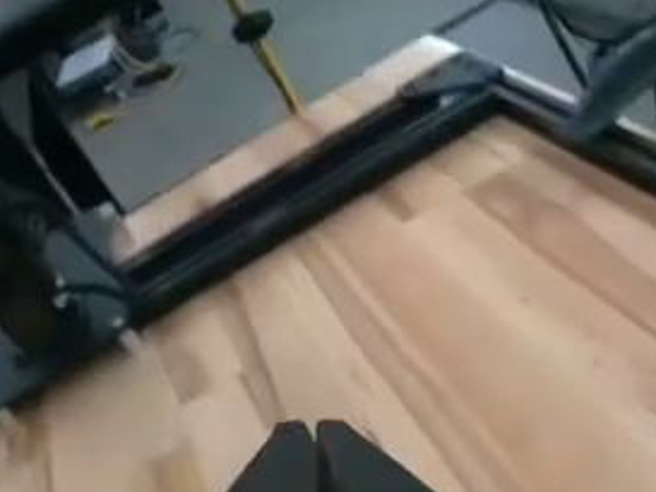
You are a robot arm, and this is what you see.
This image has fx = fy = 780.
Give me the range from the camera to the spot at column 229, row 56. Roughly is fine.
371 centimetres
Depth estimate for the spot at column 320, row 414, please. Roughly is fine.
42 centimetres
Now find how far the spot at column 421, row 265 is from the spot at column 13, row 342. Roughly is fine.
30 centimetres
